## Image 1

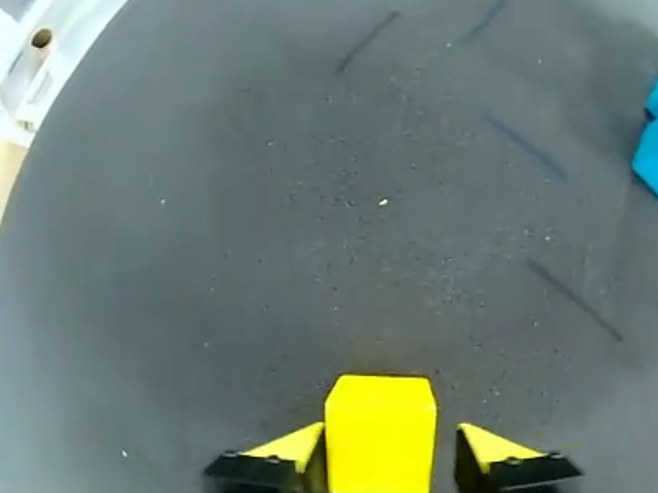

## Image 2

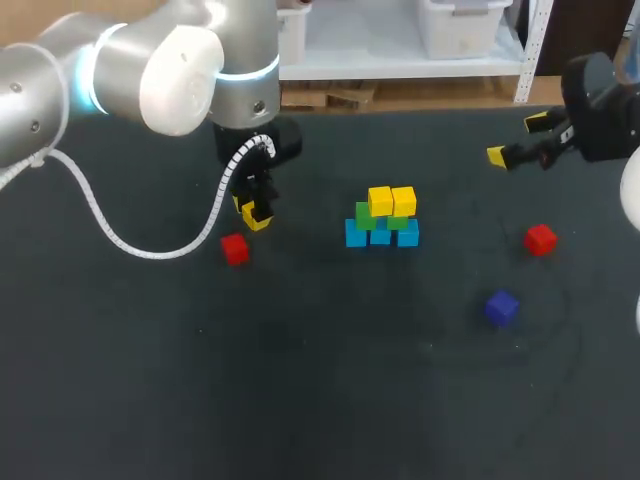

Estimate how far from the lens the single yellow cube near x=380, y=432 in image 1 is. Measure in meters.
0.082
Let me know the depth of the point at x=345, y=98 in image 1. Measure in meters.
0.125
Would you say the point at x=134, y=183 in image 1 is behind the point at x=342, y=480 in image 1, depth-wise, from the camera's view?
yep
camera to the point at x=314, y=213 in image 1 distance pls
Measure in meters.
0.122
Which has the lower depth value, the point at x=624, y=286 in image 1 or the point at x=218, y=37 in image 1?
point at x=624, y=286 in image 1
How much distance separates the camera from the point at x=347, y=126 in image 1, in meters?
0.123
